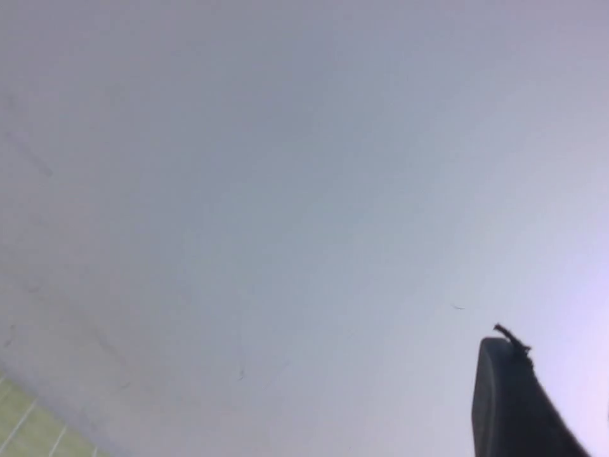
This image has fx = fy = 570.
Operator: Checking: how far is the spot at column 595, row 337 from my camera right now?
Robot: Approximately 785 mm.
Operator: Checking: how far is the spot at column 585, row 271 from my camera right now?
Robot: Approximately 757 mm.
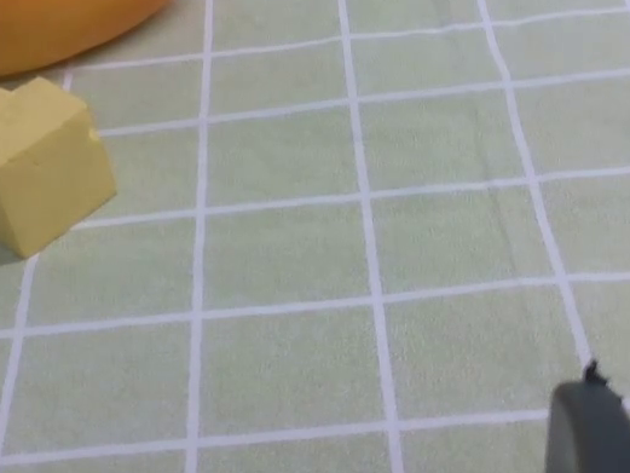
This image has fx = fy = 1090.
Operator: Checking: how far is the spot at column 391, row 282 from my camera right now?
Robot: Approximately 290 mm.
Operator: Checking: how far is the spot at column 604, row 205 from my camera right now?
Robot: Approximately 303 mm.
